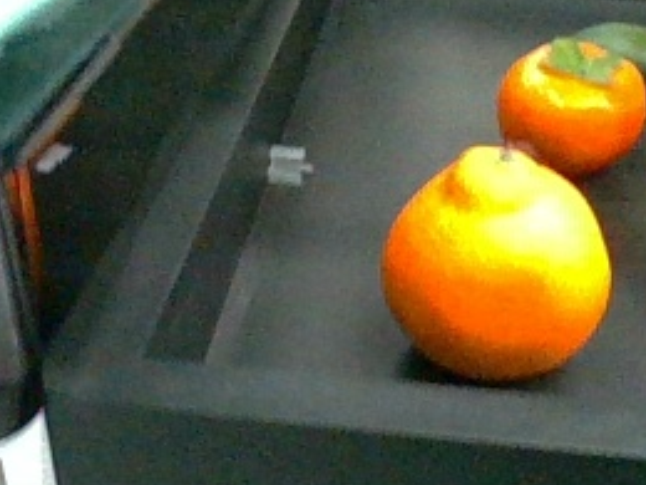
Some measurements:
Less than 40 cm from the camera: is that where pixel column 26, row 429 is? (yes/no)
yes
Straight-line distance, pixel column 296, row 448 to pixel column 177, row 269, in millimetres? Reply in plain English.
Taking depth into account, pixel column 296, row 448 and pixel column 177, row 269 are 85 mm apart.
